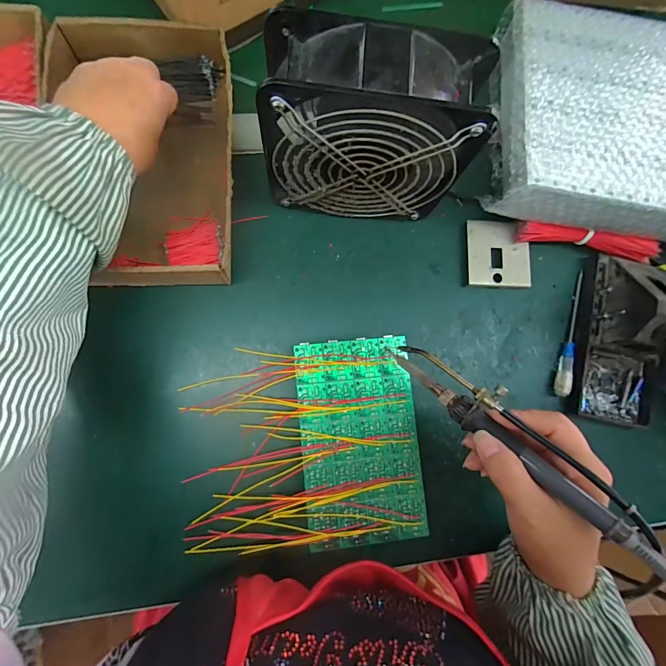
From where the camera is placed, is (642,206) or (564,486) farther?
(642,206)

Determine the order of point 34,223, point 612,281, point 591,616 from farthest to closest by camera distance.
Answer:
point 612,281 → point 591,616 → point 34,223

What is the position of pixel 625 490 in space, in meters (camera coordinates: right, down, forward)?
(0.288, 0.155, 0.354)

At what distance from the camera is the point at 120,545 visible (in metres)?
0.294

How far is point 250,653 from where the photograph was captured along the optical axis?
0.663ft

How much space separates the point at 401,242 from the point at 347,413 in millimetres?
173

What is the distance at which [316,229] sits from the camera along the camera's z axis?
0.346 meters

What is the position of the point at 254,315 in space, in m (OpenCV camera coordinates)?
(-0.073, -0.017, 0.333)

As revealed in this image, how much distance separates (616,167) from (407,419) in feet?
0.930

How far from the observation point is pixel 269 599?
0.240 m

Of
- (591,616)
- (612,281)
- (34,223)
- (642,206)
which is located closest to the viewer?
(34,223)

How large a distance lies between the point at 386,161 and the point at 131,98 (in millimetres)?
184

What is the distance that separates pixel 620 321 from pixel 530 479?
201 mm

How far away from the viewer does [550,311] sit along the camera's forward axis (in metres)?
0.363

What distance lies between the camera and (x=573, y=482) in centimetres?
22.2

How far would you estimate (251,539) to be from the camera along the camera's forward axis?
301 millimetres

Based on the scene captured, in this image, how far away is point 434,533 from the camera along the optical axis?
327mm

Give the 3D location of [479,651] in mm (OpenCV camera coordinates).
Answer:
(94, 205, 232)

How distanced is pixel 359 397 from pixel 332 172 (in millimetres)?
187

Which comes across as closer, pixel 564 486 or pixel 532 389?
pixel 564 486

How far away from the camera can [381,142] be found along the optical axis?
0.242 meters

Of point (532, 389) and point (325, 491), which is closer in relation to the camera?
point (325, 491)

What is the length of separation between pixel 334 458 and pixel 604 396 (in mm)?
268
